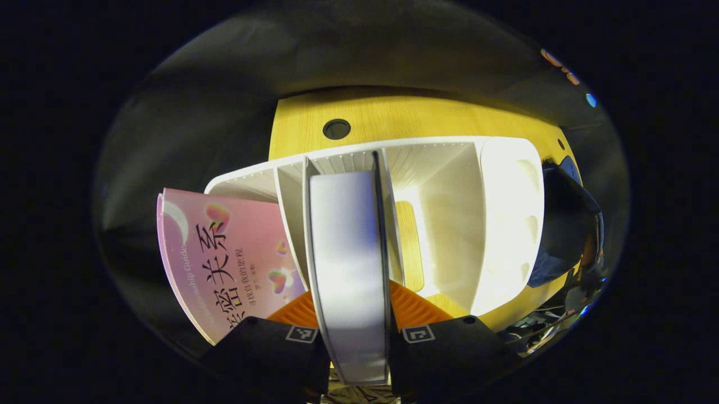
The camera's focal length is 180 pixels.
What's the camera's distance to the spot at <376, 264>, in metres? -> 0.08 metres
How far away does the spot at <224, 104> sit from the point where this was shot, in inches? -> 9 inches
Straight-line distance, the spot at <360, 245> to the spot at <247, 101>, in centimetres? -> 40 centimetres
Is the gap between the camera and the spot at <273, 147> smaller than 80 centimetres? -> yes
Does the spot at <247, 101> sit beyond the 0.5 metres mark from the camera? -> no
